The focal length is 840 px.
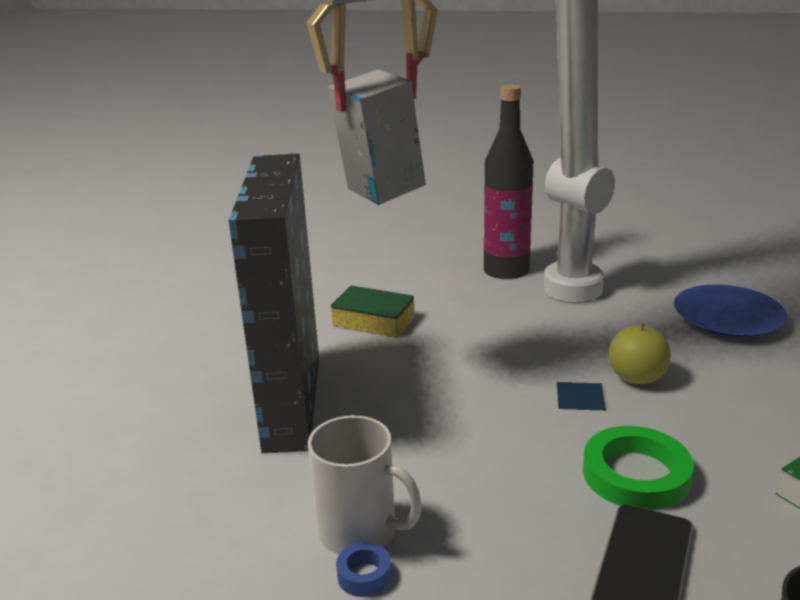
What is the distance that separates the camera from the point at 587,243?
1254 millimetres

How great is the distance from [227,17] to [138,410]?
3.14 meters

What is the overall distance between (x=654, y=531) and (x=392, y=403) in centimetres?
36.1

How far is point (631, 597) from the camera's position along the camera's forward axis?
0.76 metres

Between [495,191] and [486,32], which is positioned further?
[486,32]

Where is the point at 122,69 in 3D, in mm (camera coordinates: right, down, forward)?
(-958, -796, 2913)

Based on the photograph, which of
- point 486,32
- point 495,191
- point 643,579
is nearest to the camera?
point 643,579

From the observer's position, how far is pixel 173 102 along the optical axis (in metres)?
2.48

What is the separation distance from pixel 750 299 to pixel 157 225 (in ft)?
3.49

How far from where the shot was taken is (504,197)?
129.8cm

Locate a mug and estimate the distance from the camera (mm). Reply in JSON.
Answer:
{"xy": [356, 487], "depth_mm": 793}

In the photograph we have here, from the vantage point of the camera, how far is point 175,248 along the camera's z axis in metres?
1.52

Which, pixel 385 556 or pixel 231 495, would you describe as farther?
pixel 231 495

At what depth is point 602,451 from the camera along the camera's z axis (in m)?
0.93

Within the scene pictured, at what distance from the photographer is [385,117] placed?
923 millimetres

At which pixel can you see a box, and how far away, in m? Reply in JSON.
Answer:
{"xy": [277, 300], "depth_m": 0.891}

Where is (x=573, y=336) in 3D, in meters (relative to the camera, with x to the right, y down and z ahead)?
(0.246, 0.052, 1.194)

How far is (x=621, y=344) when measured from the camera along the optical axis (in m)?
1.06

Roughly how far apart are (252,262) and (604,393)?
481 mm
